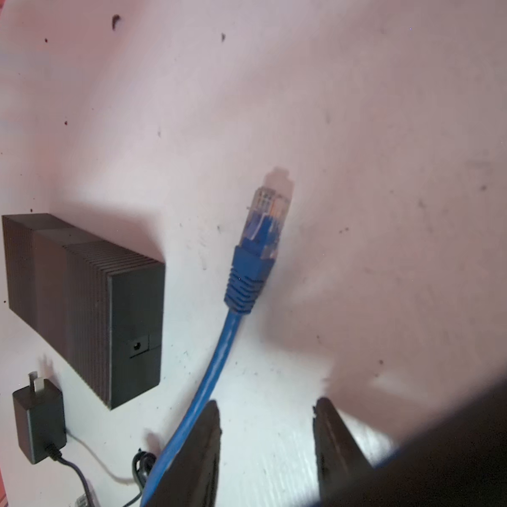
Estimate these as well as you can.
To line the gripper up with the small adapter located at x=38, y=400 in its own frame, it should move 18.6 centimeters left and 12.3 centimeters down.
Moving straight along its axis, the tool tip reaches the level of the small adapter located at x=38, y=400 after 10.1 centimeters.
